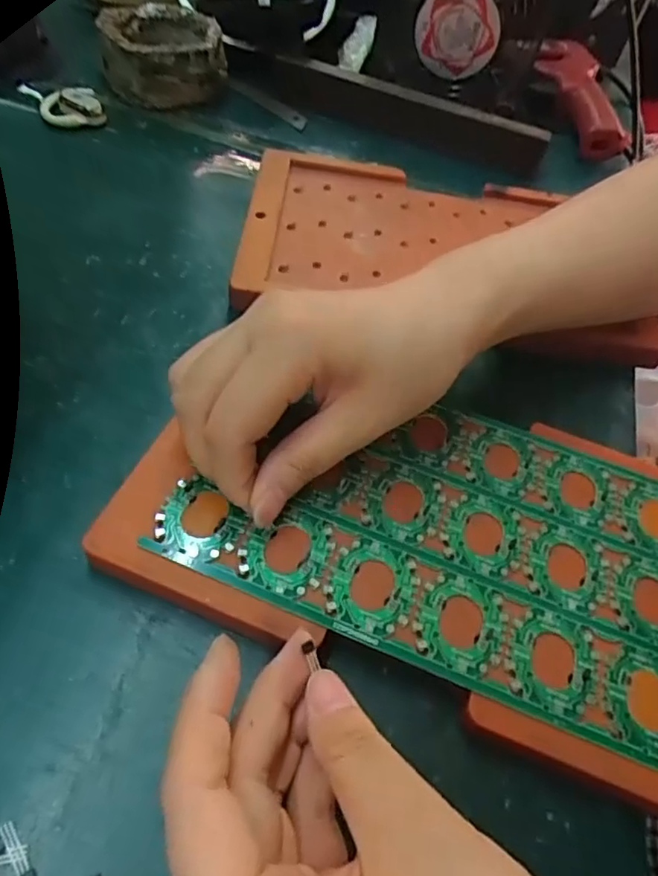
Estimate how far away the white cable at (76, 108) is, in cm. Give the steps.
Endpoints: (38, 110), (103, 105)
Real size ≈ 4.3 cm
Size in pixels = sqrt((103 - 38)^2 + (110 - 105)^2) = 65 px
Focal length ≈ 600 px
Depth = focal length * real size / size in pixels = 600 * 4.3 / 65 = 39.7 cm
